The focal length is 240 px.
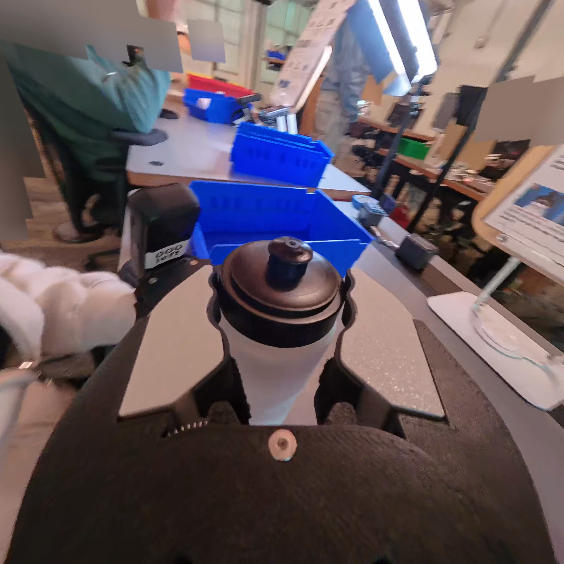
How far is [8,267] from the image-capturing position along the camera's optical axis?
24.8cm

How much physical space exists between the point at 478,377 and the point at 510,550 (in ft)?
1.428

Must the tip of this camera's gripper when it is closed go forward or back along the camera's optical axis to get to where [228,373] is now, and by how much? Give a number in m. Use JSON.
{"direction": "back", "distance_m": 0.070}

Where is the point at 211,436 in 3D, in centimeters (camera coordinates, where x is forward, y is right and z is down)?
(5.1, -1.5, 3.3)

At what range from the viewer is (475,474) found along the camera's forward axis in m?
0.049

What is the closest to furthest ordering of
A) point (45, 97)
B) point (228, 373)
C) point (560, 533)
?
point (228, 373) → point (560, 533) → point (45, 97)

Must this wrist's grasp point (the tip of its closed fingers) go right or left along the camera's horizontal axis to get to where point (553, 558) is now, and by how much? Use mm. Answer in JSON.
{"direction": "right", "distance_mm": 47}

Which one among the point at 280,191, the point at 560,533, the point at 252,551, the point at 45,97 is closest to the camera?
the point at 252,551

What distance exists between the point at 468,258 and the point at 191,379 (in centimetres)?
288.2

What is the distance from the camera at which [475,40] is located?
381.7 centimetres

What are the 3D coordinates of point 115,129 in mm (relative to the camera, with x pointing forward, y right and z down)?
(715, -505, -460)

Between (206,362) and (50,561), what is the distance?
0.138 ft

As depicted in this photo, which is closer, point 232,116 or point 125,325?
point 125,325

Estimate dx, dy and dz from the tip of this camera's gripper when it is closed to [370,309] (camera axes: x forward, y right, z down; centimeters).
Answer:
(-5.1, 3.7, 1.9)

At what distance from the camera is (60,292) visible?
0.813ft

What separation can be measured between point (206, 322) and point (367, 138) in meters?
2.726

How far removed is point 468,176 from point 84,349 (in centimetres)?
245.1

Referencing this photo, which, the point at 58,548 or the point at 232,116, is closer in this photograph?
the point at 58,548

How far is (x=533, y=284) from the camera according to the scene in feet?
6.652

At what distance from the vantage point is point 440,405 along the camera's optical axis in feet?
0.203

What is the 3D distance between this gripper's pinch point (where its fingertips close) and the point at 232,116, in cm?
137.0

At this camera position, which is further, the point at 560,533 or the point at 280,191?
the point at 280,191

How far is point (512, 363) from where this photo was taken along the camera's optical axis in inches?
15.86

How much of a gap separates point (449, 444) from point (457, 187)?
1.944 m

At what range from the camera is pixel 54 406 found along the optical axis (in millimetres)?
219

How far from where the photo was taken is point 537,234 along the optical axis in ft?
1.190

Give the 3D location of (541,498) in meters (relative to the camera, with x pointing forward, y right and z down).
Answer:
(0.260, 0.285, 0.237)
